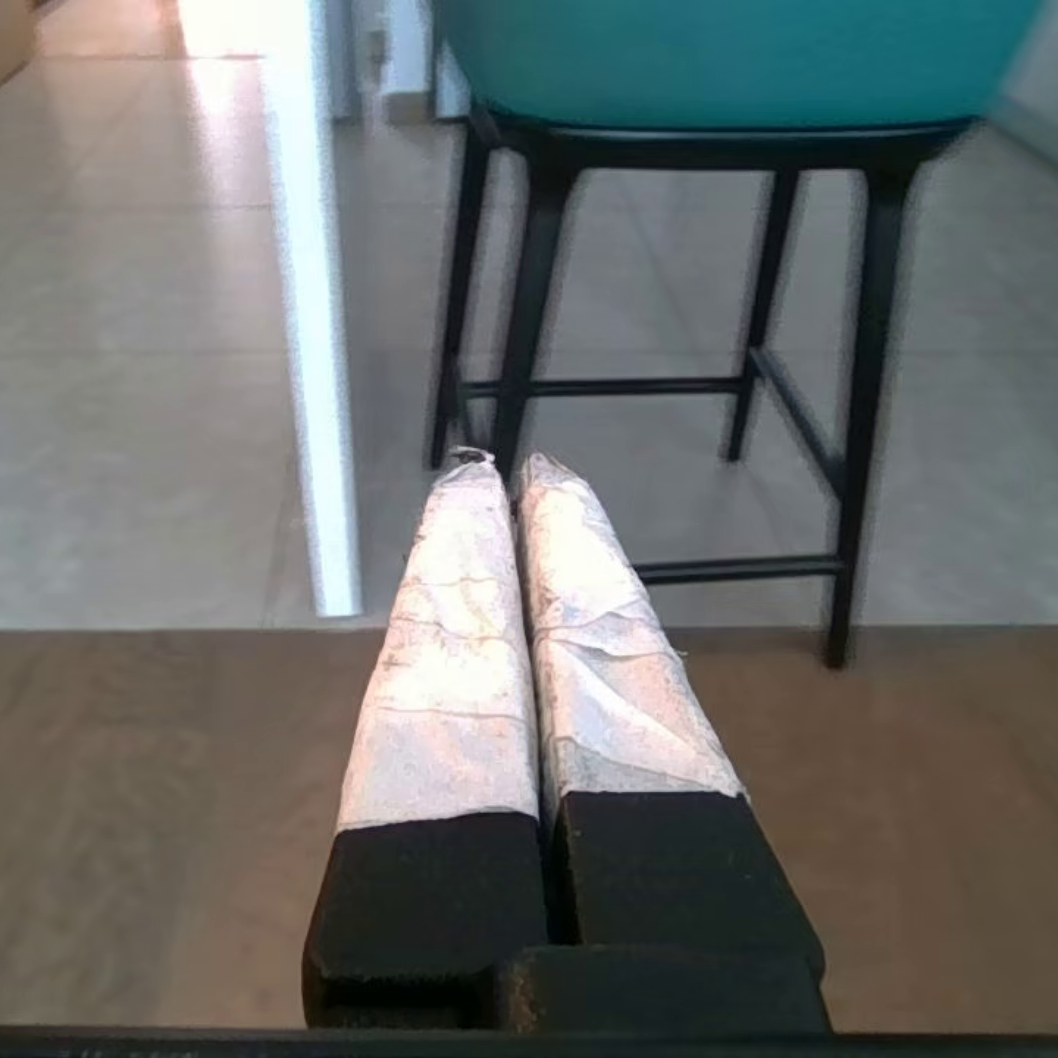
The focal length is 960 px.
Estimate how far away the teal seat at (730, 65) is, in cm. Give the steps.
Actual size ~ 36.6 cm
Edges: (459, 65), (1008, 65)
Apparent size = 1008 - 459 = 549 px
Distance from the camera = focal length * actual size / apparent size = 960 * 36.6 / 549 = 64.0 cm
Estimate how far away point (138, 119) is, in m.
2.427
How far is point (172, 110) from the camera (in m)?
2.486
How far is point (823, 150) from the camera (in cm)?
65.3
